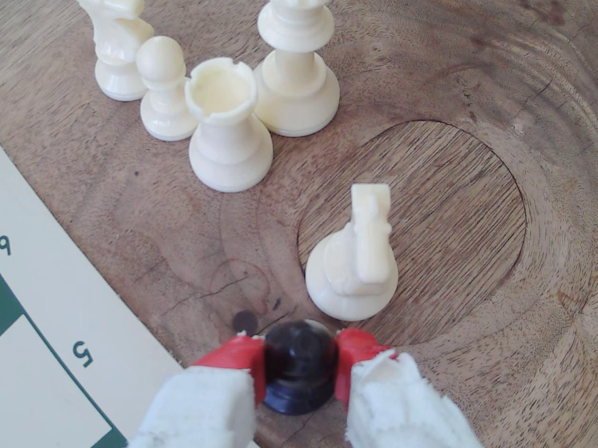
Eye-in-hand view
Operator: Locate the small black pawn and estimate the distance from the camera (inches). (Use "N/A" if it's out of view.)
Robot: (298, 366), 4.6 inches
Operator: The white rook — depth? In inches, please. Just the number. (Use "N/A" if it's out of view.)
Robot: 4.9
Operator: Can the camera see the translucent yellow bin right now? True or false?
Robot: false
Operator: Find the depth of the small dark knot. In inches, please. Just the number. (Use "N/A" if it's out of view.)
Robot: 5.4
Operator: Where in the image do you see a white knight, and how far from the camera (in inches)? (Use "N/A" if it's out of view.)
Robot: (353, 261), 4.3 inches
